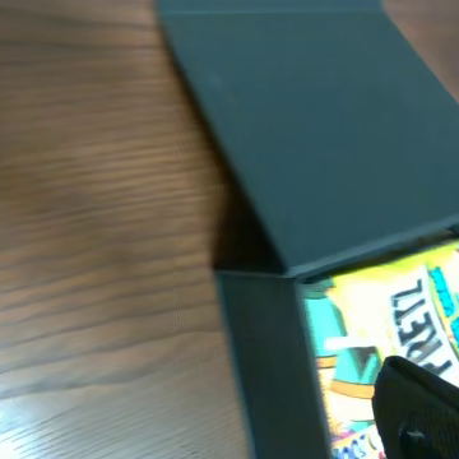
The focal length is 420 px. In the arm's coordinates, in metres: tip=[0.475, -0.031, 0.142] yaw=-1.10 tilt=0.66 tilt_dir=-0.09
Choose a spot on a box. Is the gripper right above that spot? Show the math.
Box: pixel (370, 170)
Where the gripper would land: (74, 309)
Gap right in the image: about 0.151 m
Gap up in the image: about 0.080 m
Image right, in the arm's axes = (cos(yaw), sin(yaw)) = (cos(-1.10), sin(-1.10)) = (0.454, -0.891)
Image up, in the arm's axes = (-sin(yaw), cos(yaw)) = (0.891, 0.454)
Move = gap right * image right + gap up * image up = 0.151 * (0.454, -0.891) + 0.080 * (0.891, 0.454) = (0.140, -0.098) m
Target = tip + move = (0.475, -0.031) + (0.140, -0.098) = (0.615, -0.129) m
Length of the move = sqrt(0.140^2 + (-0.098)^2) = 0.171 m
Lined up (within 0.02 m)? 0.171 >= 0.02, so no
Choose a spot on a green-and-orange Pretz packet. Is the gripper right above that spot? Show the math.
Green-and-orange Pretz packet: pixel (426, 307)
Where the gripper would land: (74, 309)
Gap right in the image: about 0.166 m
Gap up in the image: about 0.005 m
Image right, in the arm's axes = (cos(yaw), sin(yaw)) = (cos(-1.10), sin(-1.10)) = (0.454, -0.891)
Image up, in the arm's axes = (-sin(yaw), cos(yaw)) = (0.891, 0.454)
Move = gap right * image right + gap up * image up = 0.166 * (0.454, -0.891) + 0.005 * (0.891, 0.454) = (0.080, -0.146) m
Target = tip + move = (0.475, -0.031) + (0.080, -0.146) = (0.555, -0.177) m
Length of the move = sqrt(0.080^2 + (-0.146)^2) = 0.166 m
Lined up (within 0.02 m)? 0.166 >= 0.02, so no
